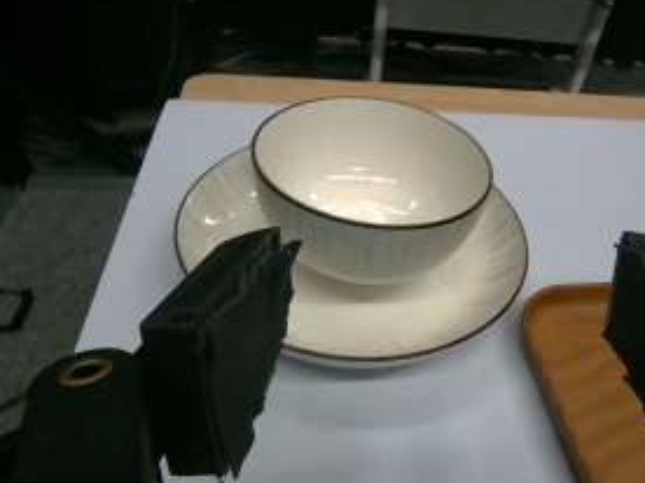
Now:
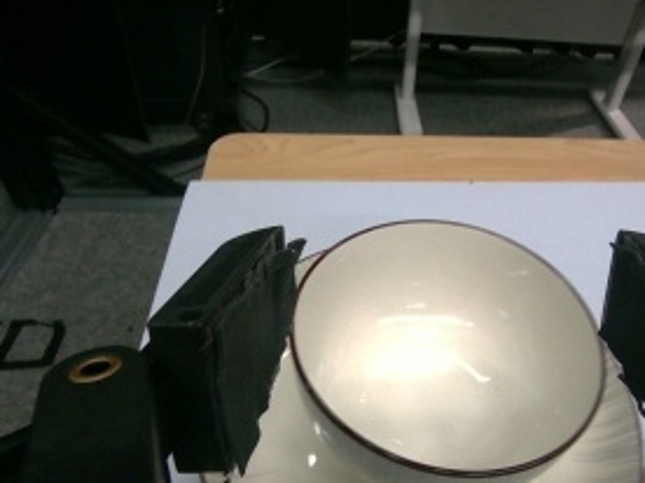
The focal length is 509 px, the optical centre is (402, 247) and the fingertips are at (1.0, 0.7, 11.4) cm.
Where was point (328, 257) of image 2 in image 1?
[282, 115]
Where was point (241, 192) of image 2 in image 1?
[211, 110]
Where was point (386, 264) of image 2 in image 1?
[333, 133]
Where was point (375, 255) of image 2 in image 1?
[324, 123]
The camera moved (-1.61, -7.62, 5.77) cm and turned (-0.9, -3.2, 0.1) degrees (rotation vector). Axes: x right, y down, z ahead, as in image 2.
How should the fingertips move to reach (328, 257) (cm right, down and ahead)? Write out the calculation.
In image 1: (282, 115)
Lens distortion: small
Corrected for the turn = (282, 115) rotated by (0.9, 3.2, -0.1) degrees = (311, 108)
Parallax in y = 108 - 257 = -149 px
Pixels from centre = 108 - 247 = -139 px
Depth = (focal length * move down - pixels from centre * move ahead) / parallax = (509 * (-7.62) - (-139) * 5.77) / (-149) = (-3878.58 - (-802.03)) / (-149) = -3076.55 / (-149) = 20.6 cm
Right of the camera = (x - centre x) * depth / focal length = (328 - 402) * 20.6 / 509 = -3.0 cm
Down from the camera = (y - centre y) * depth / focal length = (257 - 247) * 20.6 / 509 = 0.4 cm
From the fingertips = (right, down, depth) - fingertips = (-3.0, 0.4, 20.6) - (1.0, 0.7, 11.4) = (-4.0, -0.3, 9.2) cm
Between the fingers? no
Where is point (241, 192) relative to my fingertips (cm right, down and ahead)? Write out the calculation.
In image 1: (211, 110)
Lens distortion: small
Corrected for the turn = (211, 110) rotated by (0.9, 3.2, -0.1) degrees = (242, 104)
Parallax in y = 104 - 192 = -88 px
Pixels from centre = 104 - 247 = -143 px
Depth = (focal length * move down - pixels from centre * move ahead) / parallax = (509 * (-7.62) - (-143) * 5.77) / (-88) = (-3878.58 - (-825.11)) / (-88) = -3053.47 / (-88) = 34.7 cm
Right of the camera = (x - centre x) * depth / focal length = (241 - 402) * 34.7 / 509 = -11.0 cm
Down from the camera = (y - centre y) * depth / focal length = (192 - 247) * 34.7 / 509 = -3.7 cm
From the fingertips = (right, down, depth) - fingertips = (-11.0, -3.7, 34.7) - (1.0, 0.7, 11.4) = (-12.0, -4.4, 23.3) cm
Between the fingers? no
